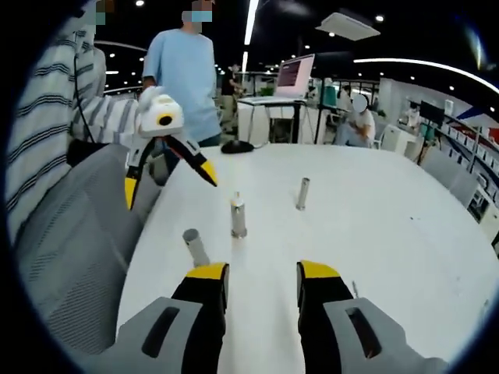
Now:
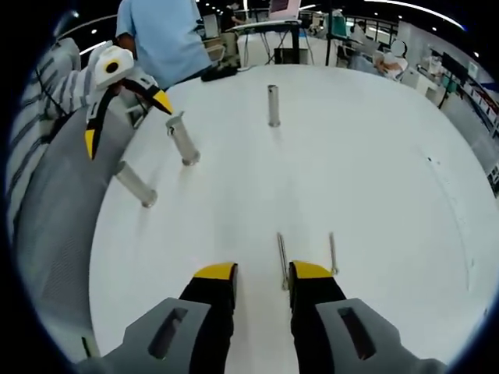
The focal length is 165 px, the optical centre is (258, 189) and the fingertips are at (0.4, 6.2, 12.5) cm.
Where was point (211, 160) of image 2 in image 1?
[257, 235]
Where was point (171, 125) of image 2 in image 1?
[236, 204]
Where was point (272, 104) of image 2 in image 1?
[303, 194]
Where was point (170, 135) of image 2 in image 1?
[233, 212]
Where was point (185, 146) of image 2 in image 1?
[240, 223]
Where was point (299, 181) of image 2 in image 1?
[326, 250]
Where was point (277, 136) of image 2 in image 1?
[304, 217]
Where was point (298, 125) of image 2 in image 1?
[317, 207]
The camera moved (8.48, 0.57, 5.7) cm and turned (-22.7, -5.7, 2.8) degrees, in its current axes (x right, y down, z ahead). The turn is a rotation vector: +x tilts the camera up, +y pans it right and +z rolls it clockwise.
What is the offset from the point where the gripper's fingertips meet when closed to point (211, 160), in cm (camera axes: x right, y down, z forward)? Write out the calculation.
Same point in image 1: (257, 235)
Lens distortion: small
Corrected for the turn = (257, 235) rotated by (22.7, 5.7, -2.8) degrees = (274, 168)
Shift in x = 274 - 211 = 63 px
Pixels from centre = 274 - 258 = 16 px
Depth = (focal length * move right - pixels from centre * move ahead) / shift = (165 * 8.48 - 16 * 5.7) / 63 = (1399.2 - 91.2) / 63 = 1308 / 63 = 20.8 cm
Right of the camera ~ -6.1 cm
Down from the camera ~ -3.9 cm
Offset = (right, down, depth) - fingertips = (-6.1, -3.9, 20.8) - (0.4, 6.2, 12.5) = (-6.5, -10.1, 8.3) cm
Between the fingers? no
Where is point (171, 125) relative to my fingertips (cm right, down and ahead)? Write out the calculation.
Same point in image 1: (236, 204)
Lens distortion: too large to triangulate
Depth ~ 14.9 cm
Right of the camera ~ -9.2 cm
Down from the camera ~ -6.9 cm
Offset = (right, down, depth) - fingertips = (-9.2, -6.9, 14.9) - (0.4, 6.2, 12.5) = (-9.6, -13.1, 2.4) cm
Between the fingers? no
